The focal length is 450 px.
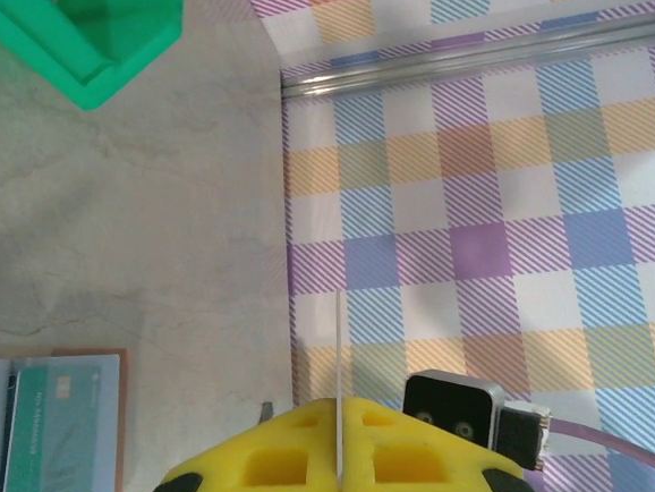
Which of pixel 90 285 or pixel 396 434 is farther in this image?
pixel 90 285

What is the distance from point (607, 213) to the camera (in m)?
0.678

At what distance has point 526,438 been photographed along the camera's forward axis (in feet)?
0.611

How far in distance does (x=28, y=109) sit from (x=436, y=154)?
0.633m

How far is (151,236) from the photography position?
13.21 inches

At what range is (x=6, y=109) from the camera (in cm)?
22.5

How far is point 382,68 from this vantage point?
78.8 centimetres

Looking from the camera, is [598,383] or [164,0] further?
[598,383]

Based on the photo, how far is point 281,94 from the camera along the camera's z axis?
821 mm

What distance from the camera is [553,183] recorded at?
707 mm

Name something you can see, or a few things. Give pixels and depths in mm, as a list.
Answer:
- teal card (58, 446): 218 mm

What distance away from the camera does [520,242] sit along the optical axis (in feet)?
2.284

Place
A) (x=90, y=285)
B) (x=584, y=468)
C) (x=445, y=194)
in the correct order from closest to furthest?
(x=90, y=285)
(x=584, y=468)
(x=445, y=194)

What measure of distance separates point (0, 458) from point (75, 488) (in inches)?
1.95

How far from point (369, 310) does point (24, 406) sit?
1.836 feet

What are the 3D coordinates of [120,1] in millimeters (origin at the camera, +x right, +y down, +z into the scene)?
(-116, -137, 252)

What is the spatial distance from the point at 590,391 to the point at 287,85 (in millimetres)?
705

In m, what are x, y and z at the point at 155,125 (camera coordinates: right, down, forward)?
(-0.138, -0.097, 0.360)
